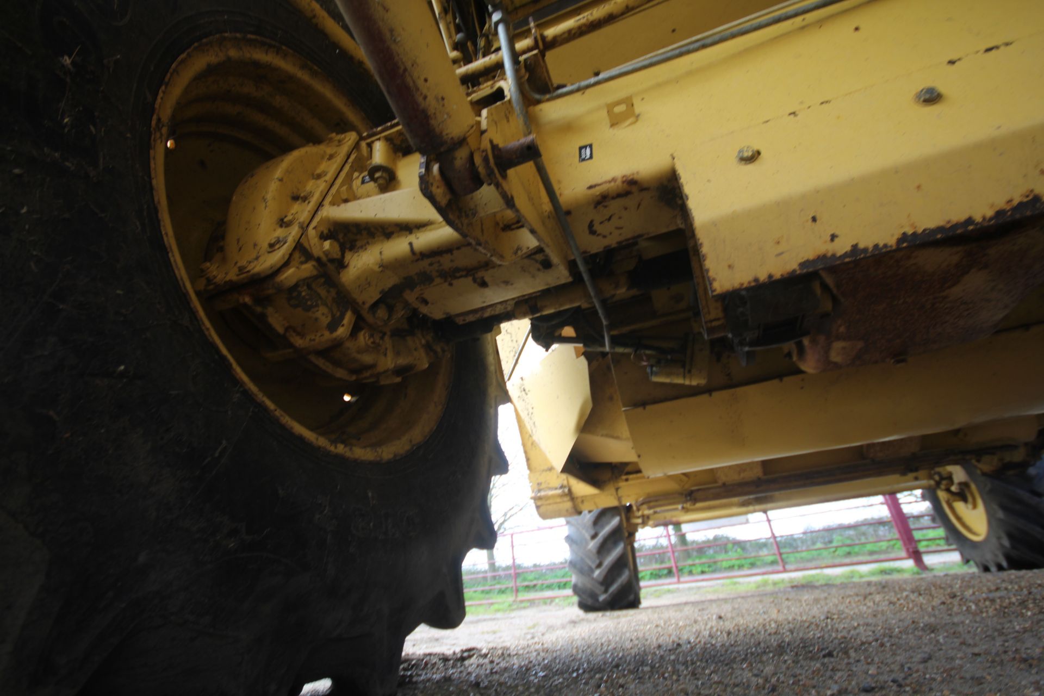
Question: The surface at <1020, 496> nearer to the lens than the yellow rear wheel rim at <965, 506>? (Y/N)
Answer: Y

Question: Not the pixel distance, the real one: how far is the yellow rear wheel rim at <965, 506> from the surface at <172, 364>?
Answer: about 5.59 metres

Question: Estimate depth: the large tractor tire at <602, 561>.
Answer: about 4.63 metres

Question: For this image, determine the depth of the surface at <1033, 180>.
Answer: about 1.63 metres

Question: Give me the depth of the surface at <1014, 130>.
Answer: about 1.65 metres

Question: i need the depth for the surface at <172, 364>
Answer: about 1.58 metres

